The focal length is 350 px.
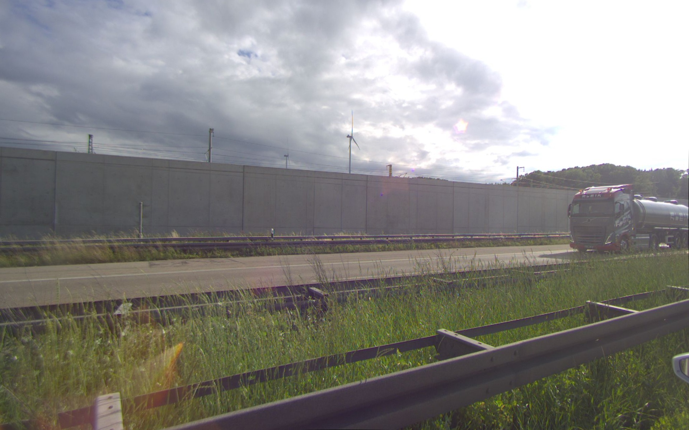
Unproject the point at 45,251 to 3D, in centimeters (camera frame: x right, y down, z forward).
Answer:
(-1198, 129, 1404)

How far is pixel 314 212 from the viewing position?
26.8 meters

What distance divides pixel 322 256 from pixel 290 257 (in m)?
1.54

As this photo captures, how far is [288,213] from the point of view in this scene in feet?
84.2

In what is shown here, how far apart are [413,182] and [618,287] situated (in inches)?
1080

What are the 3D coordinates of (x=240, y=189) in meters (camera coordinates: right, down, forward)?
(-7.18, -1.85, 23.90)

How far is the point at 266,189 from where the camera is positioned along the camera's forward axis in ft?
81.3

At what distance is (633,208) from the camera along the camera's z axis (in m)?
21.3

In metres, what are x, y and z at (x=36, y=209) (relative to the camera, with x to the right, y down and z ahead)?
(-16.35, -0.40, 18.62)

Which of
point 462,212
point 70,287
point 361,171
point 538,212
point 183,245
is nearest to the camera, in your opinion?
point 70,287

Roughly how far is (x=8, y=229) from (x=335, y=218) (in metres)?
19.0

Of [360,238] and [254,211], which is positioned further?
[254,211]

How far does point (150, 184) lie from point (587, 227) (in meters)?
26.8

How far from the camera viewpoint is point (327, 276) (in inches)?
389

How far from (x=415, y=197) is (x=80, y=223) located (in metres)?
24.3

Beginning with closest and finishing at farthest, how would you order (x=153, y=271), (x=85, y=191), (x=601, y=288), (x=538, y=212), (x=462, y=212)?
(x=601, y=288)
(x=153, y=271)
(x=85, y=191)
(x=462, y=212)
(x=538, y=212)

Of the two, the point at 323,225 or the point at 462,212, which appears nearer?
the point at 323,225

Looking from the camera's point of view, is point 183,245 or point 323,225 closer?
point 183,245

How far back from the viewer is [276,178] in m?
25.2

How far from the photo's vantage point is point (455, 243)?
25338 mm

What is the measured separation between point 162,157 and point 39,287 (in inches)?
594

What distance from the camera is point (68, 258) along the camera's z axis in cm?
1426

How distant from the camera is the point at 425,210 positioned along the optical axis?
3241cm
